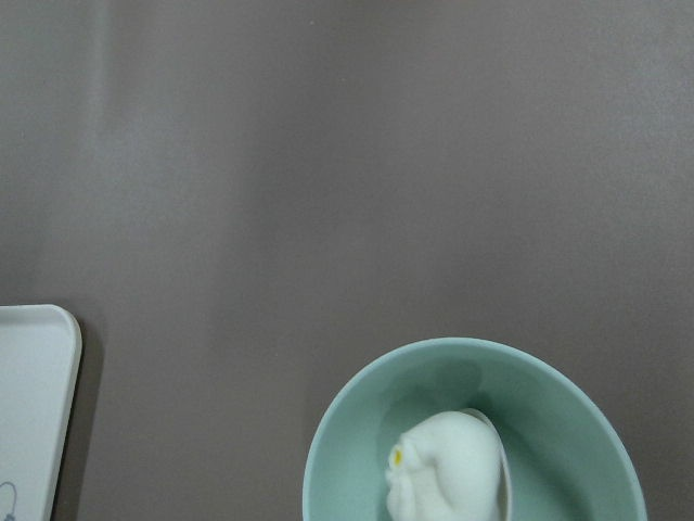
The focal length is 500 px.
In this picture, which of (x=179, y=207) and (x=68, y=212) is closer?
(x=179, y=207)

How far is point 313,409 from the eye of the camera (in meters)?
0.288

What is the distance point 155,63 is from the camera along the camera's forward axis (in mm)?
420

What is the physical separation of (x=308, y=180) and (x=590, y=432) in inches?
8.67

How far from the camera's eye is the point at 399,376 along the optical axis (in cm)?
23.5

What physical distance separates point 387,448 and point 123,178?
0.946 feet

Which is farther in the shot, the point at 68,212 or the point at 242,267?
the point at 68,212

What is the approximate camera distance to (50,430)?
0.342m

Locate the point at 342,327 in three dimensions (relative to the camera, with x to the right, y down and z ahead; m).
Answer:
(-0.004, 0.041, 0.298)

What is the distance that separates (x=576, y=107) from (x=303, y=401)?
0.762 ft

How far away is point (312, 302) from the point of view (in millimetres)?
308

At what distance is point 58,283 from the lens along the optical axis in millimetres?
382

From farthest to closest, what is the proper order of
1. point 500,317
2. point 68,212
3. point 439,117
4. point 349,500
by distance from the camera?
point 68,212, point 439,117, point 500,317, point 349,500

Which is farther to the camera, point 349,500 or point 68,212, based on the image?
point 68,212

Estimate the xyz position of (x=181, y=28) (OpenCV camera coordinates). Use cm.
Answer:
(-14.1, -19.4, 42.2)

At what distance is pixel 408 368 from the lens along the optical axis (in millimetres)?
232

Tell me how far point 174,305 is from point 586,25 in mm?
317

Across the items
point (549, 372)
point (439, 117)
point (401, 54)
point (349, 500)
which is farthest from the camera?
point (401, 54)

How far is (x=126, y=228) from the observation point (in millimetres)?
376

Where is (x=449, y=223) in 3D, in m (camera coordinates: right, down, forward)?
(0.059, -0.021, 0.295)

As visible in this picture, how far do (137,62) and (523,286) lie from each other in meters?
0.366

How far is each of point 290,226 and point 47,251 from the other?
0.212 m

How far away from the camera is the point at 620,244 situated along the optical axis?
0.261 meters
